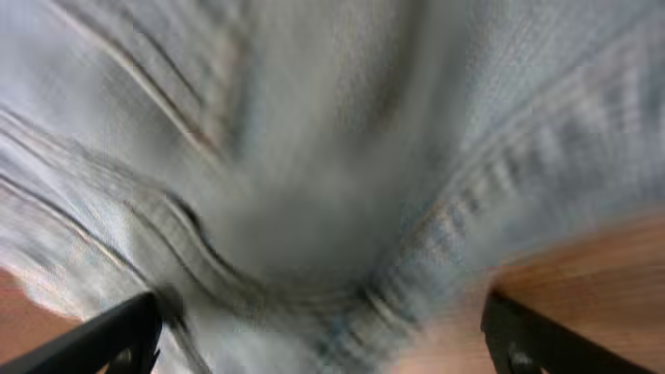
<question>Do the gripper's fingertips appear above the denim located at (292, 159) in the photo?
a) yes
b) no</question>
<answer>b) no</answer>
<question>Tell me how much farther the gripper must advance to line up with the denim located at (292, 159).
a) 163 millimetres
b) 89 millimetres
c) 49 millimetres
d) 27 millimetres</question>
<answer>d) 27 millimetres</answer>
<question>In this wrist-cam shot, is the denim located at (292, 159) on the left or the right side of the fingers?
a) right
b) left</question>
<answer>b) left</answer>
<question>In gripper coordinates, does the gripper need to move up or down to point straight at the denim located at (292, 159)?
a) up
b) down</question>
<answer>a) up</answer>
